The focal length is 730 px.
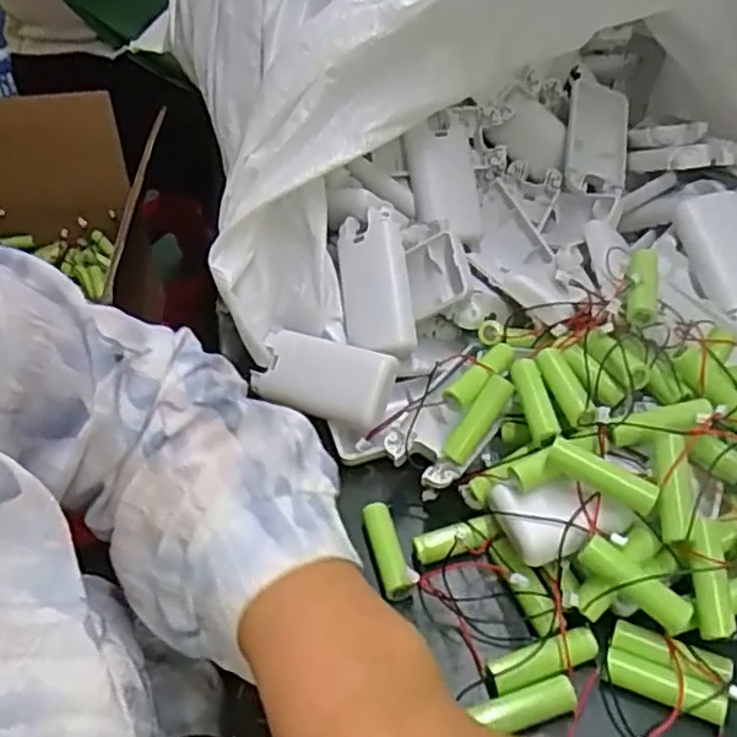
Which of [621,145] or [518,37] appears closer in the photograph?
[518,37]

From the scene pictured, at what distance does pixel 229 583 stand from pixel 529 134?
396 millimetres

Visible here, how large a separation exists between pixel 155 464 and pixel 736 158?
16.60 inches

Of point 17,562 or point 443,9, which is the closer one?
point 17,562

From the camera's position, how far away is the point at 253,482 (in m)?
0.29

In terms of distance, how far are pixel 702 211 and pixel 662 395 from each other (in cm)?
16.7

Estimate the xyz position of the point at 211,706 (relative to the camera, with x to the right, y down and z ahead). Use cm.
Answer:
(-8.3, 18.0, 39.3)

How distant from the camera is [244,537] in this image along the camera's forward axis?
276mm

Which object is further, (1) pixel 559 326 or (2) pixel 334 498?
(1) pixel 559 326

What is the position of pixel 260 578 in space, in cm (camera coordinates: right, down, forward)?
(-3.8, 7.4, 26.1)

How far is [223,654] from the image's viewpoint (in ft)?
0.98

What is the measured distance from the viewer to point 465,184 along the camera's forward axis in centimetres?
50.4

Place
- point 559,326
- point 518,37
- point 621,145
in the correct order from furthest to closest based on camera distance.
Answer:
1. point 621,145
2. point 518,37
3. point 559,326

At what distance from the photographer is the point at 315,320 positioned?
0.44 meters

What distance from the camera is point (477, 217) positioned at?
50.0 cm

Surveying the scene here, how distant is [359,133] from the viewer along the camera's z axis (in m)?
0.42

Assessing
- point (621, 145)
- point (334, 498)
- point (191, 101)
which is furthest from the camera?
point (191, 101)

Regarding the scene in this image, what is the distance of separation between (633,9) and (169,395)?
354 mm

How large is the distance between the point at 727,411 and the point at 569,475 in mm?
83

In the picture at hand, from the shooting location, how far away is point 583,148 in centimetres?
51.5

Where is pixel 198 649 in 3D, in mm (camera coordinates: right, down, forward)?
(-70, 116, 304)

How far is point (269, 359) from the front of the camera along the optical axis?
435 mm

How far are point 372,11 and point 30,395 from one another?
0.28 m
